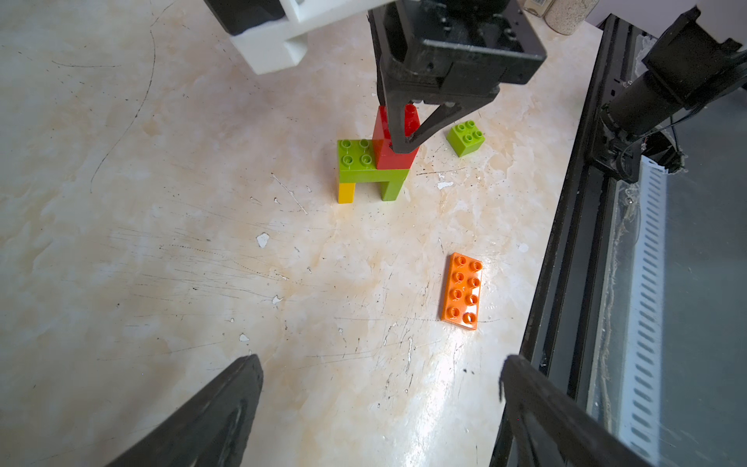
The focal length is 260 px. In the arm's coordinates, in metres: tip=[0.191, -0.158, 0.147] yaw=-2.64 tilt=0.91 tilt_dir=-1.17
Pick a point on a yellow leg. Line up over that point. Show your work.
Yellow leg: at (346, 195)
Where the gripper would land: (354, 361)
Offset right in the image ≈ -0.014 m
Offset up in the image ≈ 0.141 m
Image right, in the arm's axes = (cos(yaw), sin(yaw)) = (cos(-2.64), sin(-2.64)) = (-0.877, -0.481)
Image up, in the arm's axes = (-sin(yaw), cos(yaw)) = (0.481, -0.877)
Move = offset right × image right + offset up × image up = -0.014 × (-0.877, -0.481) + 0.141 × (0.481, -0.877) = (0.080, -0.117) m
New position = tip + move = (0.191, -0.158) + (0.080, -0.117) = (0.271, -0.275) m
Distance to move = √(0.080² + (-0.117)²) = 0.142 m
Lined up before the move (within 0.02 m)? 0.142 ≥ 0.02, so no
